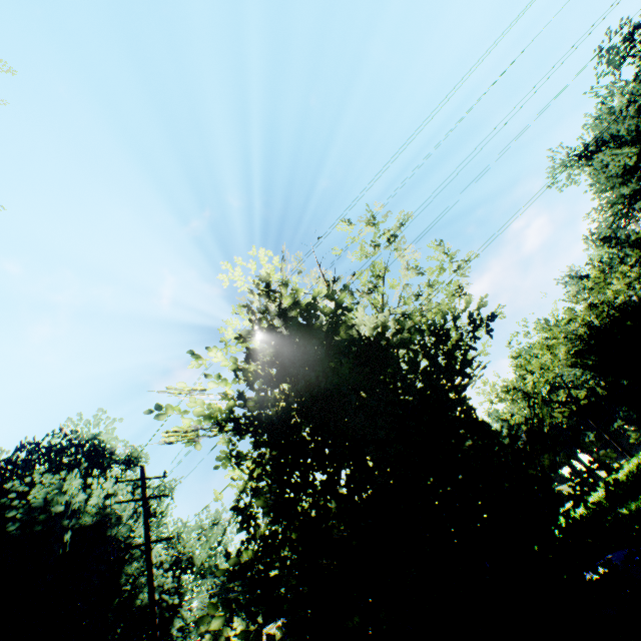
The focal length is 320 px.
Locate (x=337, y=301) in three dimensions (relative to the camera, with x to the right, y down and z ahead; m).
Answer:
(0.19, -0.22, 3.78)

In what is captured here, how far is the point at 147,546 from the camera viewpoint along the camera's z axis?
11742 mm

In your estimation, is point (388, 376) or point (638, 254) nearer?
point (388, 376)

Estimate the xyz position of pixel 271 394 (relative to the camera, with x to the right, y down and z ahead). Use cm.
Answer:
(-61, 93, 404)

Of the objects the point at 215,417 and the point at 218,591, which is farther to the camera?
the point at 215,417

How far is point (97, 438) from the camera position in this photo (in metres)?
29.9

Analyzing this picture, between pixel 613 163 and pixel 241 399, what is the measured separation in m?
53.0

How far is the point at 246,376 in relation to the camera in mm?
3672

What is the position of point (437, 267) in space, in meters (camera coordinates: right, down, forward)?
(8.67, -3.91, 23.81)

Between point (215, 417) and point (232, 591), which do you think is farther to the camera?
point (232, 591)

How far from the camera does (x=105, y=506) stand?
20.8 metres

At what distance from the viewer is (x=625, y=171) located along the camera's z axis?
1534 inches

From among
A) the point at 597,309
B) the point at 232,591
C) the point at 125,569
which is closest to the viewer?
the point at 125,569

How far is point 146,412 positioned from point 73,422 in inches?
1376

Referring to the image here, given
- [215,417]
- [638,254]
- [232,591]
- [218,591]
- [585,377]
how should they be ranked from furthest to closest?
[232,591]
[638,254]
[585,377]
[215,417]
[218,591]

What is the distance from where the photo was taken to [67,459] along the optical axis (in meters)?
29.6

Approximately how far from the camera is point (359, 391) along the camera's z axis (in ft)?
13.9

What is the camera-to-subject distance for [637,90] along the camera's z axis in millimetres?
34750

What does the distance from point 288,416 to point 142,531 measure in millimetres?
24140

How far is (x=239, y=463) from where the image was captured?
11.4 ft

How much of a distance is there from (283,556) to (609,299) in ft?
170

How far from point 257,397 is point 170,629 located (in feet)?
116

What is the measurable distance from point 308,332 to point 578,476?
2.80 m
